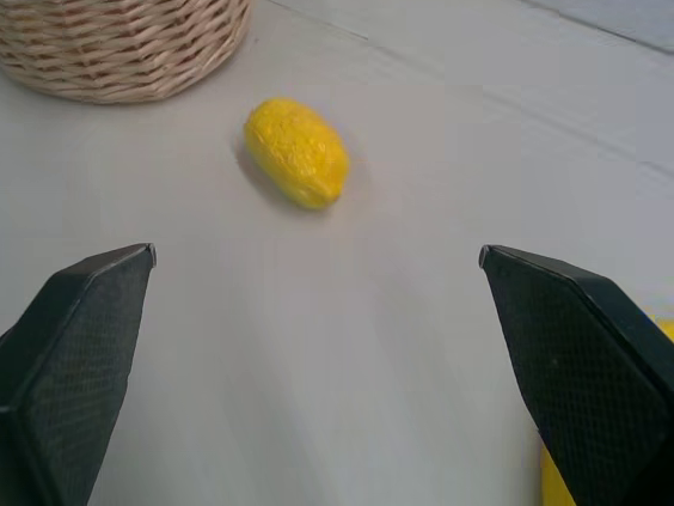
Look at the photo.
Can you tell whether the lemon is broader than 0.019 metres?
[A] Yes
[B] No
A
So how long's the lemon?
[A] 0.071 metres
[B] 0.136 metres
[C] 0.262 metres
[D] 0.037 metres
A
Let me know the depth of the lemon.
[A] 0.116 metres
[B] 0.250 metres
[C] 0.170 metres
B
